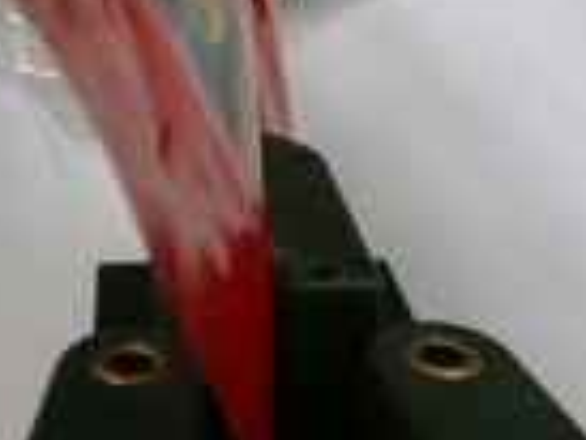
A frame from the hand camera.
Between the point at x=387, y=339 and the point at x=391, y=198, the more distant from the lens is the point at x=391, y=198.
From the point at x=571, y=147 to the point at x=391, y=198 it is 59 millimeters.
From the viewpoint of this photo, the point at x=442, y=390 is 72 millimeters away.
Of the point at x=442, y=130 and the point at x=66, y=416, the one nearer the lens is the point at x=66, y=416.
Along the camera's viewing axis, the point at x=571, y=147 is 302 millimeters out.
